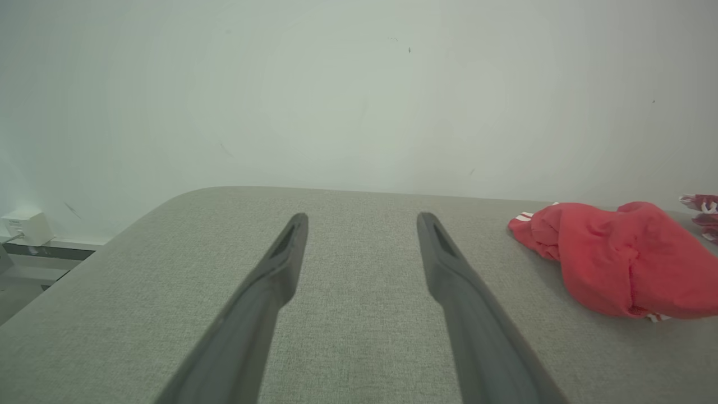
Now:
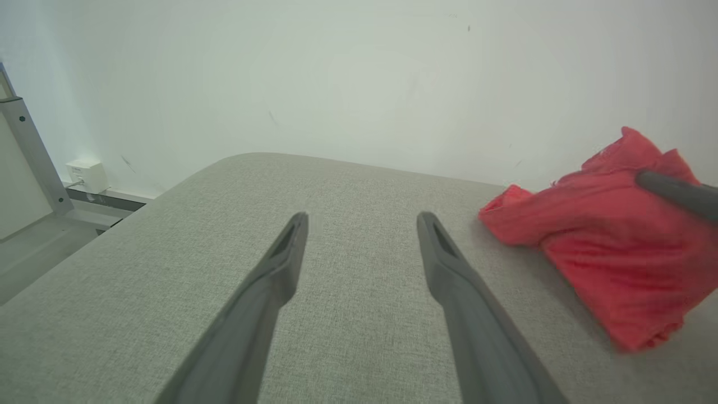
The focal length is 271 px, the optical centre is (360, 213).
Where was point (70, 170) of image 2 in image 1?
[8, 224]
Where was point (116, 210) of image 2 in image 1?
[64, 261]
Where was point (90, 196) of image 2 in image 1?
[32, 249]
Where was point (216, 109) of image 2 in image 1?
[163, 146]
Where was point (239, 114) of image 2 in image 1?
[188, 149]
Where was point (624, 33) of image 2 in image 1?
[546, 46]
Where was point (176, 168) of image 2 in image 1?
[126, 210]
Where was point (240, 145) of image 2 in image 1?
[193, 180]
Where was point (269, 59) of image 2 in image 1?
[215, 93]
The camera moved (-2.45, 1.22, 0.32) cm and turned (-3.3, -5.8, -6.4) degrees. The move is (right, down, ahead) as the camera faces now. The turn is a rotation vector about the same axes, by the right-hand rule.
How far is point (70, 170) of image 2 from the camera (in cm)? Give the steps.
In image 1: (8, 224)
Lens distortion: too large to triangulate
Depth by eye: about 70.9 cm
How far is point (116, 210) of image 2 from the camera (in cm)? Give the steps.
In image 1: (64, 261)
Lens distortion: too large to triangulate
Depth by eye: about 77.0 cm
